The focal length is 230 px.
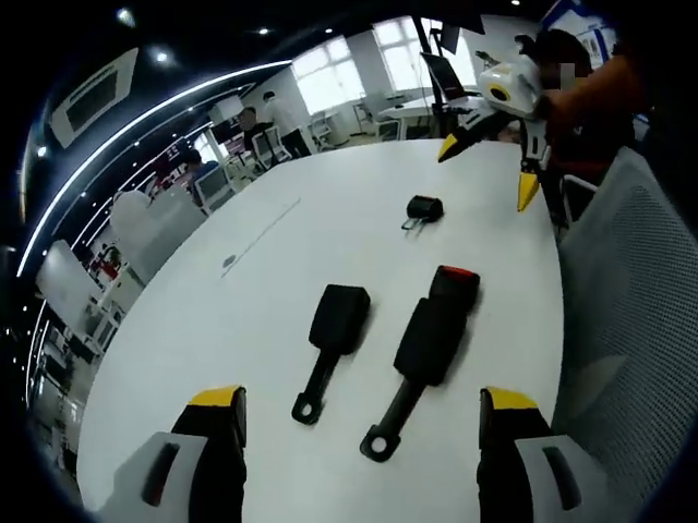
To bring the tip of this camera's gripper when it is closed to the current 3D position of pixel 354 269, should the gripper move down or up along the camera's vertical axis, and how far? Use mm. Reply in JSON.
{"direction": "up", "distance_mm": 69}

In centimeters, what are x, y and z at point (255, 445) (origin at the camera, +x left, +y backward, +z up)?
(11.3, -18.4, -18.3)

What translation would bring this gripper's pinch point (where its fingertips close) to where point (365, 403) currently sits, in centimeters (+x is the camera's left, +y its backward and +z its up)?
(-0.3, -8.2, -6.3)

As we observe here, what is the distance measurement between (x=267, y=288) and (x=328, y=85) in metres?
5.032

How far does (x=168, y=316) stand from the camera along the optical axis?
41.2cm

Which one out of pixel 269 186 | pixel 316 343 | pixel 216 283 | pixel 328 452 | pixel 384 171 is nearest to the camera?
pixel 328 452

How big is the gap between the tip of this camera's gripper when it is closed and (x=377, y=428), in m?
0.096

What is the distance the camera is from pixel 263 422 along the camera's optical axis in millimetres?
204

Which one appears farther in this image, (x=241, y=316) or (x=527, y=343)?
(x=241, y=316)

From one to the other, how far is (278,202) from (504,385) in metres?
0.690

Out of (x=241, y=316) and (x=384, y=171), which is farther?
(x=384, y=171)

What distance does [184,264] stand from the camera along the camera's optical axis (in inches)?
23.16

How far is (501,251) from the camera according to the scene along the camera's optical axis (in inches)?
10.87

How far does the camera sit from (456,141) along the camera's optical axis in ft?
0.856

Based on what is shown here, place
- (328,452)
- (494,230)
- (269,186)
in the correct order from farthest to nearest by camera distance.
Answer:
(269,186), (494,230), (328,452)

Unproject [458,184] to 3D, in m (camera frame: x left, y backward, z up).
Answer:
(-0.209, -0.428, 0.195)

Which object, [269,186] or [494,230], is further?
[269,186]

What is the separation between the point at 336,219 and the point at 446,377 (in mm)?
357

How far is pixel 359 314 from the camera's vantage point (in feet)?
0.830

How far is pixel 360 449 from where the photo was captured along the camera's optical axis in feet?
0.540

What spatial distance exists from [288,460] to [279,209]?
1.907 ft

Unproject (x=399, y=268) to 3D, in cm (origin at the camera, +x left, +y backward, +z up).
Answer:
(-5.4, -30.9, 1.1)

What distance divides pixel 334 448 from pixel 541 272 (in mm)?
311

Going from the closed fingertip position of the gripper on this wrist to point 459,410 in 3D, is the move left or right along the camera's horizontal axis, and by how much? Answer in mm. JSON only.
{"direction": "right", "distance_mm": 85}

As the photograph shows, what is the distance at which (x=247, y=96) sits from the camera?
373.0cm

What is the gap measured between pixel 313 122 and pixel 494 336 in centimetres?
487.5

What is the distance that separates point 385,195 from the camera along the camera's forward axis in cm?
46.9
